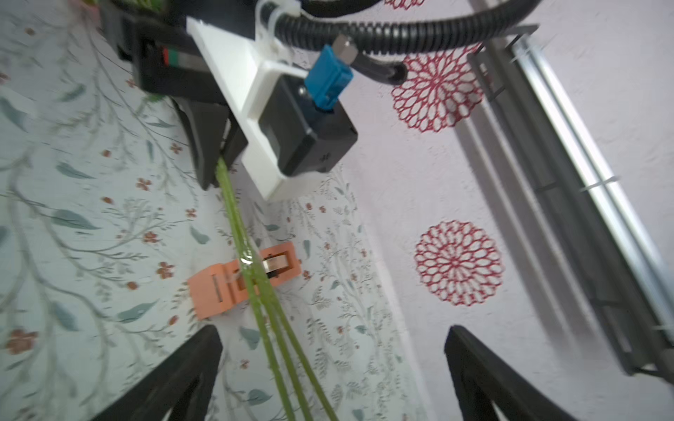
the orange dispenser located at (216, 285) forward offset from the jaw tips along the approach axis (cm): 10.9
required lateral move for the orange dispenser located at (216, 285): left
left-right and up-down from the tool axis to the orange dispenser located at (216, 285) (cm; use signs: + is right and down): [-11.7, 7.9]
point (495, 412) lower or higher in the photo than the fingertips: lower
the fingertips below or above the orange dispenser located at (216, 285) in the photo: below
